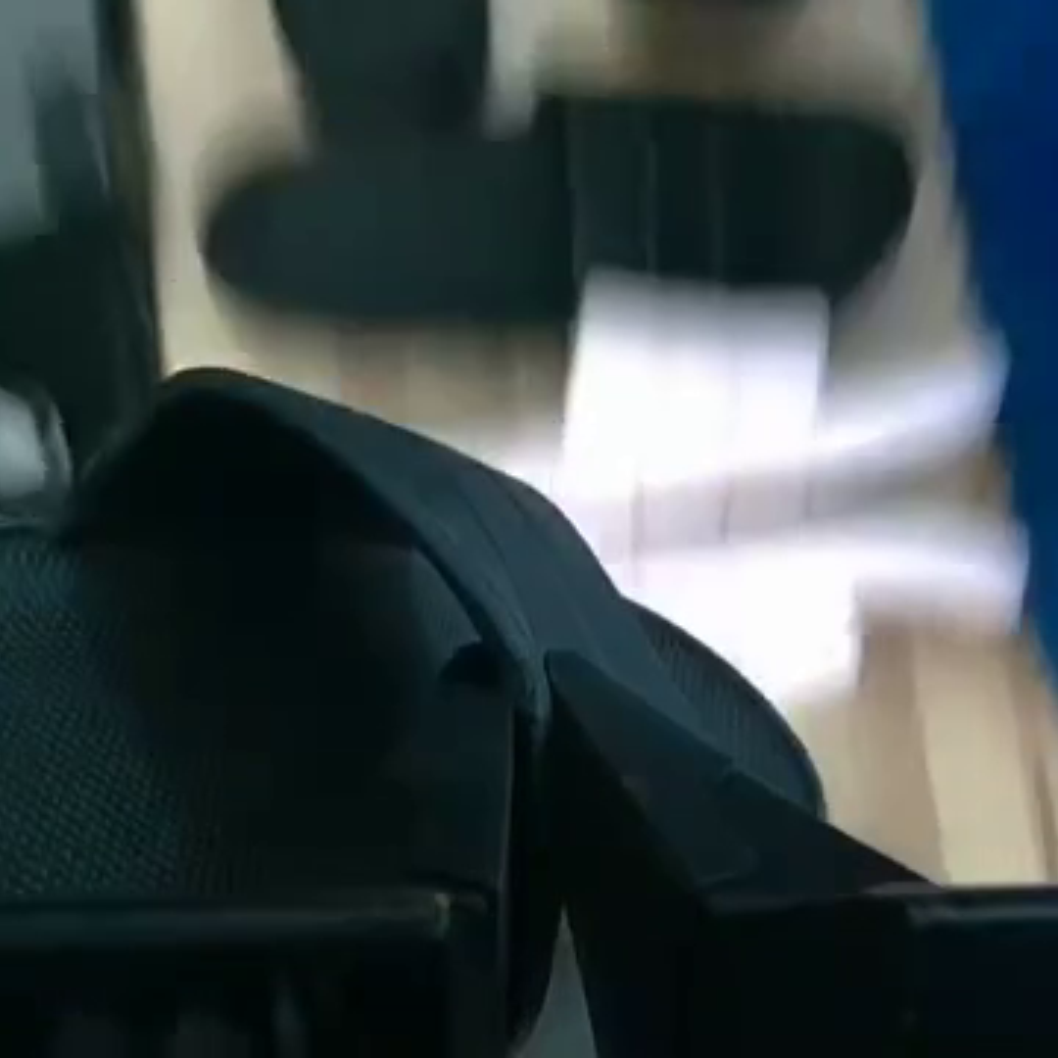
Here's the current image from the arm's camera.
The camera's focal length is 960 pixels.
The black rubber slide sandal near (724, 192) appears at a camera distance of 33.7 cm.
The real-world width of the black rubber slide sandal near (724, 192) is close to 8.5 cm.
